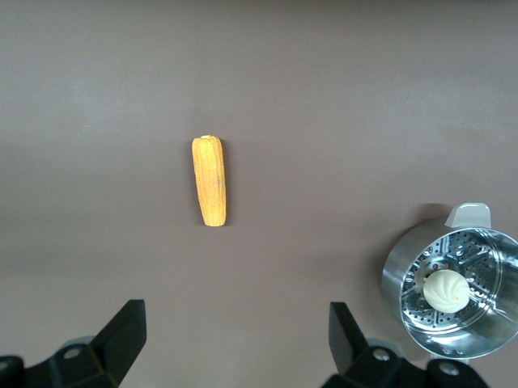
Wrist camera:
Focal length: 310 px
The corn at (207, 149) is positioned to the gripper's left.
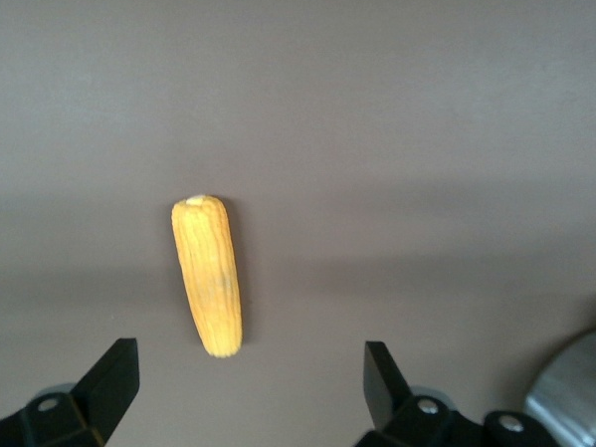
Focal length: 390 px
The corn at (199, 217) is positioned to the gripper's left.
